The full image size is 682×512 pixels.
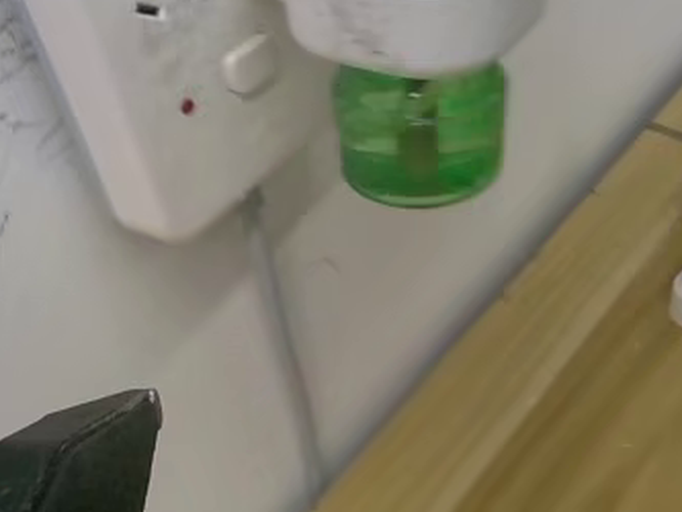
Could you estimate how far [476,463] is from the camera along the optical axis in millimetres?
360

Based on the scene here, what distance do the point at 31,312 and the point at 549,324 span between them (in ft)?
0.87

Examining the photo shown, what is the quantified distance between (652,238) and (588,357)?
89 mm

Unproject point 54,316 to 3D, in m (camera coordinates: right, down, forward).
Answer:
(-0.081, 0.017, 0.229)

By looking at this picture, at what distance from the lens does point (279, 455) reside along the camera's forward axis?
13.71 inches

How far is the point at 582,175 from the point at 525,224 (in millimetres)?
66

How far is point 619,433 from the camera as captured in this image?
355mm

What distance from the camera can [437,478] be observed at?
1.178 feet

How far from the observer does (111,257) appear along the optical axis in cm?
23.7

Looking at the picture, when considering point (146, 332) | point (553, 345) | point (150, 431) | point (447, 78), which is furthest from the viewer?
point (553, 345)

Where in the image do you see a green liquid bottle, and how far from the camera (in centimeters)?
(418, 132), 18.9 centimeters

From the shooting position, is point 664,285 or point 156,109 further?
point 664,285

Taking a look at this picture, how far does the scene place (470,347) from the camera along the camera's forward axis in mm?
408

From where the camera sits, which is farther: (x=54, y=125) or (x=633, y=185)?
(x=633, y=185)

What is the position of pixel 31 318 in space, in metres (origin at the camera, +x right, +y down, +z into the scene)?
(-0.085, 0.017, 0.224)

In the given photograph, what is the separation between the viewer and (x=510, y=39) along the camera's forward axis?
0.580 feet

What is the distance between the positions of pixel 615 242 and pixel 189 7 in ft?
1.03

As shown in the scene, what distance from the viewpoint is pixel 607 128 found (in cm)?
49.5
